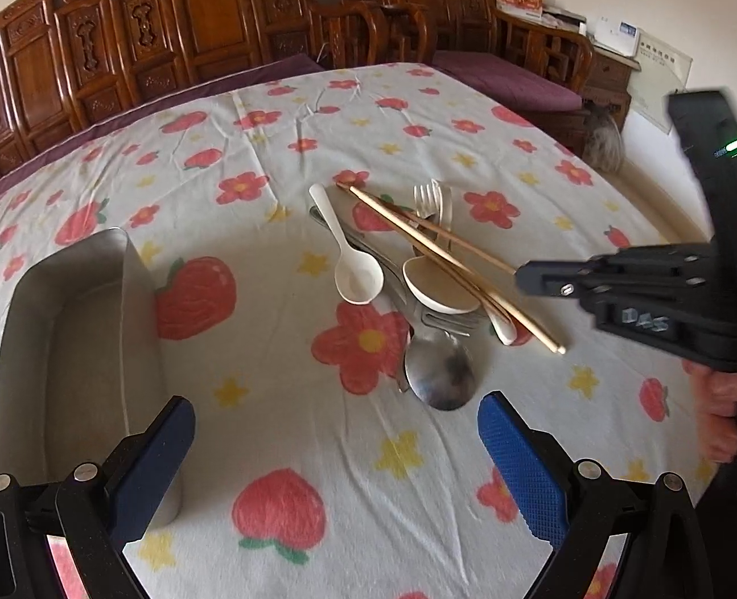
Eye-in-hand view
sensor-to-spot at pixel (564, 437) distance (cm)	17.9
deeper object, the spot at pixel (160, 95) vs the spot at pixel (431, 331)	spot at pixel (160, 95)
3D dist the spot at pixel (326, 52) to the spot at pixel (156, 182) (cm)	87.9
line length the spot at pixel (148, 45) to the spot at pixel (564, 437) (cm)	139.5
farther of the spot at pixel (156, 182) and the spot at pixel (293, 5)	spot at pixel (293, 5)
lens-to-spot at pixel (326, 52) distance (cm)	91.4
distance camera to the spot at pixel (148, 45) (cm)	76.9
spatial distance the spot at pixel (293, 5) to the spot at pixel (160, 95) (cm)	56.8
